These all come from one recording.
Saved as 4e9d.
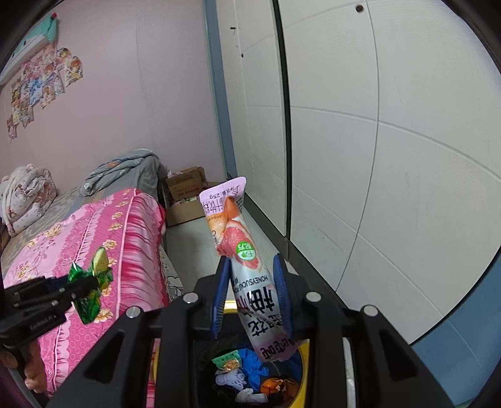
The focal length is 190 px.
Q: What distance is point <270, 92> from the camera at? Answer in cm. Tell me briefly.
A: Looks like 66.9 cm.
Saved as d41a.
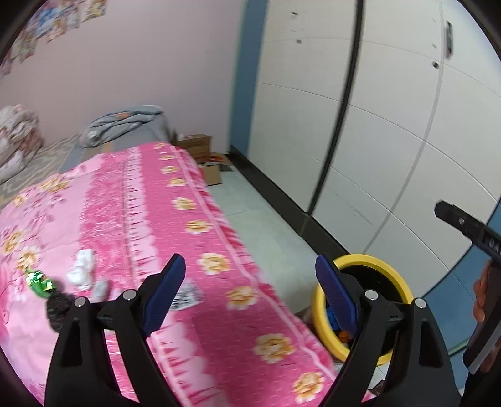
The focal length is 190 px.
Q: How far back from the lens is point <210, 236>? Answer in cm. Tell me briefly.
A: The depth is 35.9 cm.
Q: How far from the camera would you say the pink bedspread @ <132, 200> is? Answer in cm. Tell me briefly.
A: Around 39.5 cm.
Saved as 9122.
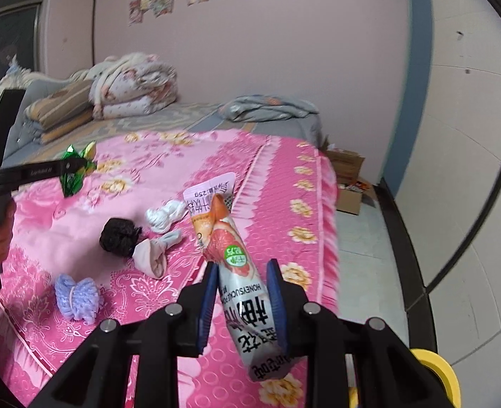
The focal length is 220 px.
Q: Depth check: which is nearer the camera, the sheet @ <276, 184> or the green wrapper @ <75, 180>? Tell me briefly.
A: The green wrapper sits closer.
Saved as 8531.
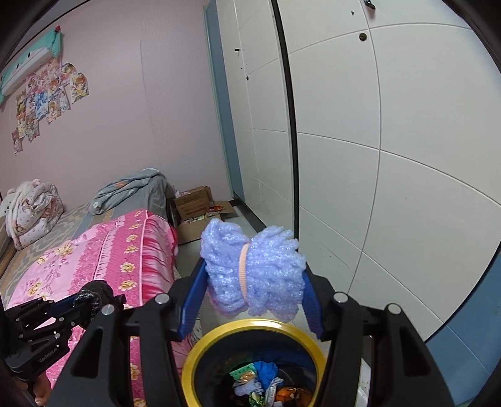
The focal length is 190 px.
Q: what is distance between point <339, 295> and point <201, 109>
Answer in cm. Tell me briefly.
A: Around 178.5 cm.
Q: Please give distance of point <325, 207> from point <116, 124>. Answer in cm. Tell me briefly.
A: Around 174.2 cm.
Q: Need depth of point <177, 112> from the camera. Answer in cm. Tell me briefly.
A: About 147.7 cm from the camera.
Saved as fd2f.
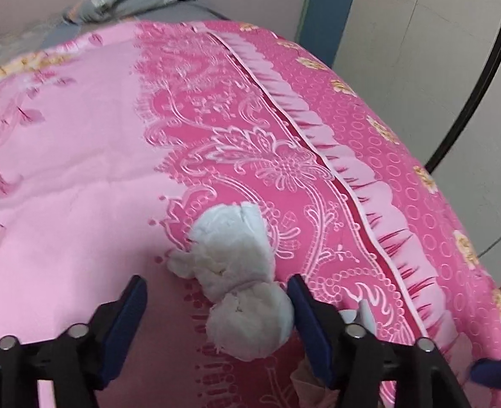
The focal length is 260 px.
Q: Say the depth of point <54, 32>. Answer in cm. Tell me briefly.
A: Its depth is about 53.8 cm.
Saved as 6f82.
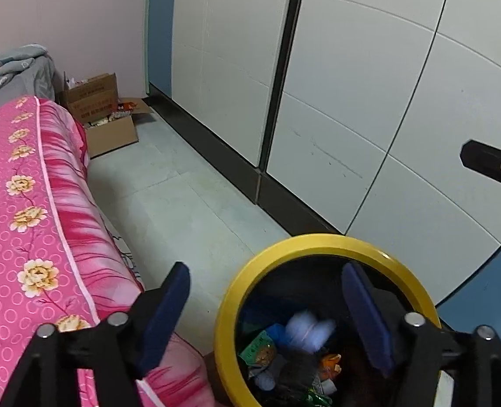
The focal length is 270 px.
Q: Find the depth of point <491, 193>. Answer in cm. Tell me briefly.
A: I'd estimate 38.7 cm.
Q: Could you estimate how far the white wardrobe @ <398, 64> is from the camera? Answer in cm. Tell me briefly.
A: About 45.2 cm.
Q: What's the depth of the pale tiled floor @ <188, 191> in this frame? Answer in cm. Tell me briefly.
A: It's 114.6 cm away.
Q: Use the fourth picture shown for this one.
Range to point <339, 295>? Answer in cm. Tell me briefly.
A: The camera is 7.2 cm from point <339, 295>.
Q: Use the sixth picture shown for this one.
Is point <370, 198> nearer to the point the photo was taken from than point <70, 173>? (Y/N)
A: N.
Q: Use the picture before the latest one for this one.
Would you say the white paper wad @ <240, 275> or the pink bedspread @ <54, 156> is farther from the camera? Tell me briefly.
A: The pink bedspread, it's more distant.
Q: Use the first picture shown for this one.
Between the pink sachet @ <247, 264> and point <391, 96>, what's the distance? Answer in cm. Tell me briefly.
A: Looks like 41.8 cm.
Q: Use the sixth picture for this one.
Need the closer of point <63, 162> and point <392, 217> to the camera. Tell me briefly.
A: Point <63, 162> is nearer.
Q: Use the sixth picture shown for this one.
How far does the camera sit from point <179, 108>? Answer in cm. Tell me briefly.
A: I'd estimate 132.1 cm.
